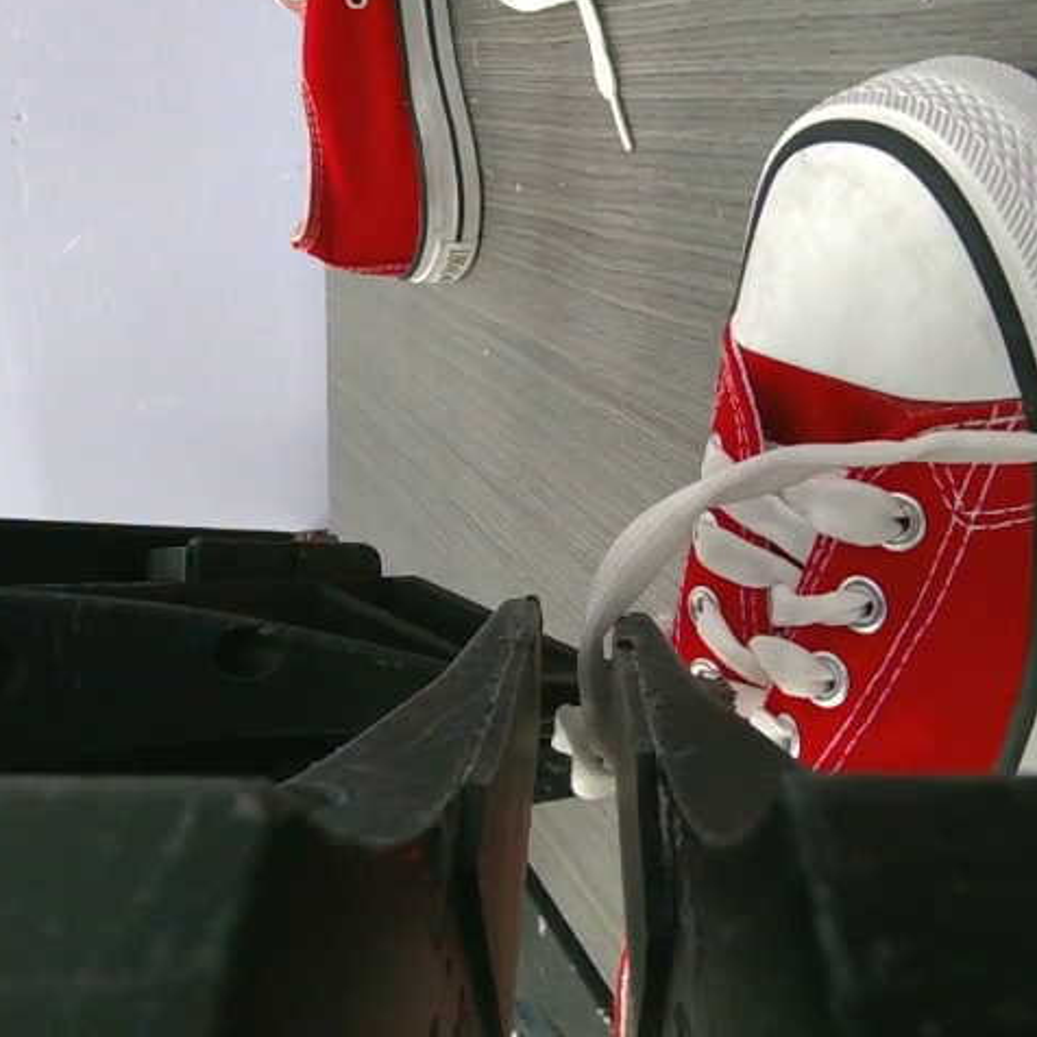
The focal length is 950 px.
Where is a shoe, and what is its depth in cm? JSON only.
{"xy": [397, 177], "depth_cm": 36.7}
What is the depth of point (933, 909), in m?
0.031
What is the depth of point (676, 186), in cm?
26.9
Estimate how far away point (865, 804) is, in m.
0.034
